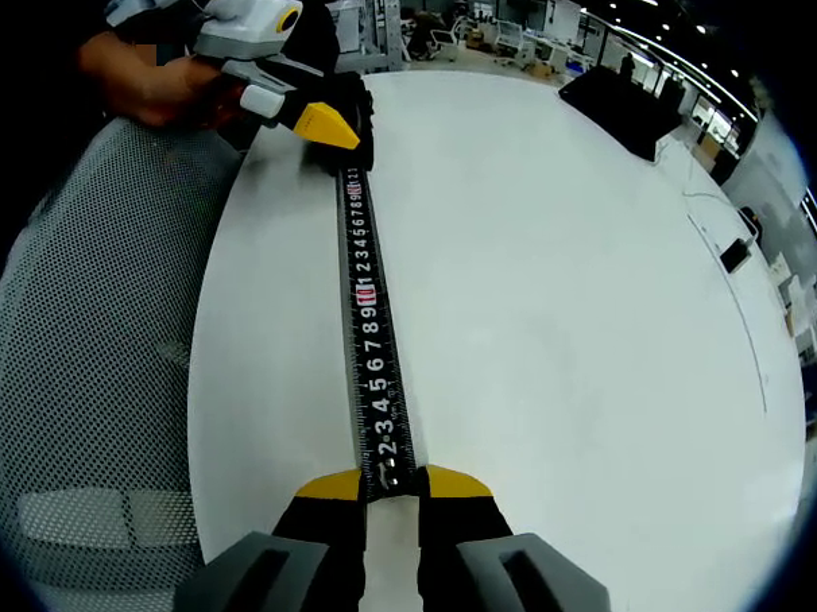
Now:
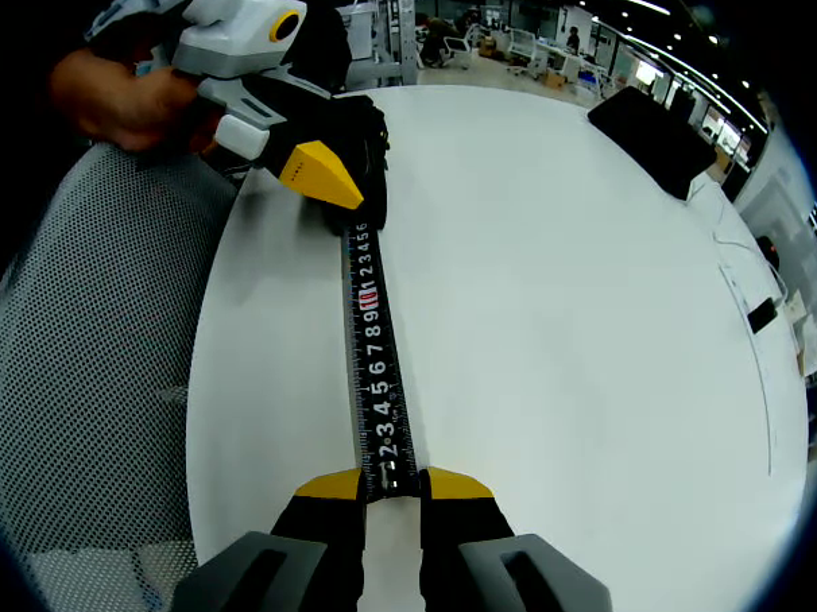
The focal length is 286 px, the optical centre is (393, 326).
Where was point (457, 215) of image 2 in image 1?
[436, 163]
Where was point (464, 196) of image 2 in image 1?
[442, 151]
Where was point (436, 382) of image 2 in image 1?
[419, 274]
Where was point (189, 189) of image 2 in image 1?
[204, 155]
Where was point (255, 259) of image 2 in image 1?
[265, 202]
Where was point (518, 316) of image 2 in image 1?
[488, 230]
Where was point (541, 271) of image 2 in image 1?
[508, 201]
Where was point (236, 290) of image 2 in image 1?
[248, 224]
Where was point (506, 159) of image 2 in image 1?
[480, 126]
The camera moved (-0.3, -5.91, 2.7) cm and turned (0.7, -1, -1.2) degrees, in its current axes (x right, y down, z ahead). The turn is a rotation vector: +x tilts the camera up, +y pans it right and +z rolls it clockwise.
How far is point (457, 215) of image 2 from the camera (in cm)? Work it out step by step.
Match in image 1: (436, 163)
Lens distortion: too large to triangulate
Depth by eye ≈ 20.0 cm
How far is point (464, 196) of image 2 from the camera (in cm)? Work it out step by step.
Match in image 1: (442, 151)
Lens distortion: too large to triangulate
Depth by eye ≈ 21.0 cm
